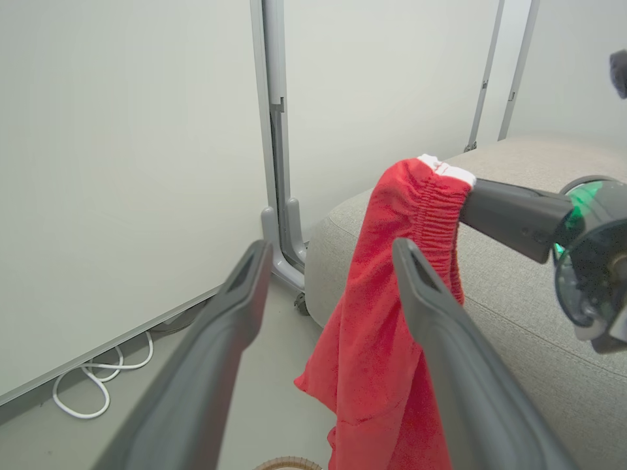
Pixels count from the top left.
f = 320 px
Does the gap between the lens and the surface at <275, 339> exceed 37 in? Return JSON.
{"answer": false}
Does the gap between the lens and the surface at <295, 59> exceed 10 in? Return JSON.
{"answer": true}
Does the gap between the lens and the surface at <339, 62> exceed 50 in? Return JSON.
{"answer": false}
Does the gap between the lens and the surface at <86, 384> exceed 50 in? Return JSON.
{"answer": false}
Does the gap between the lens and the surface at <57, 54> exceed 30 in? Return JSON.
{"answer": false}
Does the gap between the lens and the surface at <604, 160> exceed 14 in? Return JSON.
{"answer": true}
